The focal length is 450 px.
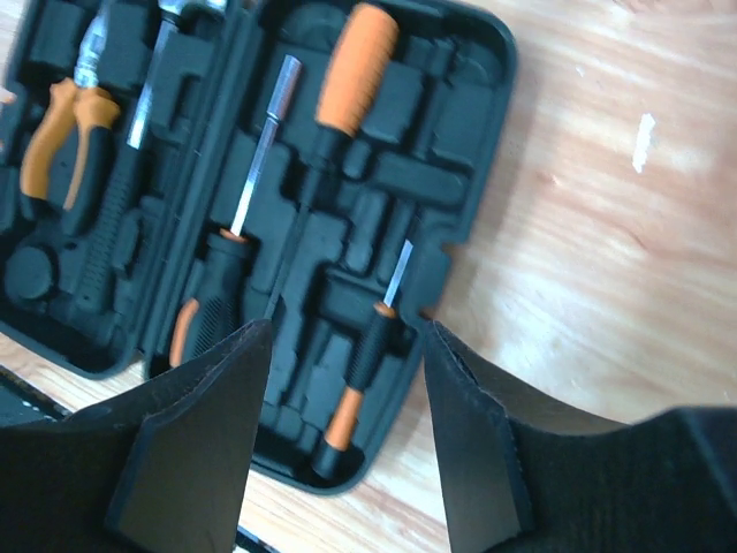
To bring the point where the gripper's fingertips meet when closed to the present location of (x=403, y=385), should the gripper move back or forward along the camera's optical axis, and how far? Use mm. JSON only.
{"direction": "forward", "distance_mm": 70}

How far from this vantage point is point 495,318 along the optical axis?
0.237 metres

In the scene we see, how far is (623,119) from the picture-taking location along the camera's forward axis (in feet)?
0.724

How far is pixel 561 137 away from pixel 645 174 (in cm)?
4.4

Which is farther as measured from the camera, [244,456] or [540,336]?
[540,336]

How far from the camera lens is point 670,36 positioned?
0.706 feet

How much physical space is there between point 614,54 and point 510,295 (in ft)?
0.429

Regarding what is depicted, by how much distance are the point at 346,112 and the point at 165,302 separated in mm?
144

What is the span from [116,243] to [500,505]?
0.265 m

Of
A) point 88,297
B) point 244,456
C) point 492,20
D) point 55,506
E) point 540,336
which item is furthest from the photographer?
point 88,297

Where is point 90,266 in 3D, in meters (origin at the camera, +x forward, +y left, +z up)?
(0.276, 0.171, 0.004)

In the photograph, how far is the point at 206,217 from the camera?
24.9 cm

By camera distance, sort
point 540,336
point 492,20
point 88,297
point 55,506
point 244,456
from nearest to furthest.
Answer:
1. point 55,506
2. point 244,456
3. point 492,20
4. point 540,336
5. point 88,297

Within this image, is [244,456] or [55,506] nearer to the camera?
[55,506]

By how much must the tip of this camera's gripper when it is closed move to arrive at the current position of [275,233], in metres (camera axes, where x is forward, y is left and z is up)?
(0.092, 0.042, 0.041)

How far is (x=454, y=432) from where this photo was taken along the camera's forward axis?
10.3 centimetres

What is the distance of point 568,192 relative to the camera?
0.746ft

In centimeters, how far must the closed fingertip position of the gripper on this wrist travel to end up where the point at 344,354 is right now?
8.5

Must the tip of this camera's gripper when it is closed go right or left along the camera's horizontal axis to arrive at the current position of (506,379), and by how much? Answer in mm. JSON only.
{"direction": "right", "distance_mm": 36}

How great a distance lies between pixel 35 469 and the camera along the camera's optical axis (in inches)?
1.86

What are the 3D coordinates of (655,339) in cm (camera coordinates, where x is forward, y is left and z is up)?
(21.8, -14.3, -3.2)

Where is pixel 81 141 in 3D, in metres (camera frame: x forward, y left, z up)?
(0.278, 0.178, 0.083)

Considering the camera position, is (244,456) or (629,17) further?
(629,17)

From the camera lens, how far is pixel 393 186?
23.6 centimetres

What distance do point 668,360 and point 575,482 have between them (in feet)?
0.683

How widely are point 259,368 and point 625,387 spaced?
18.5 cm

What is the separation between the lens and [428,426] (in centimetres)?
24.6
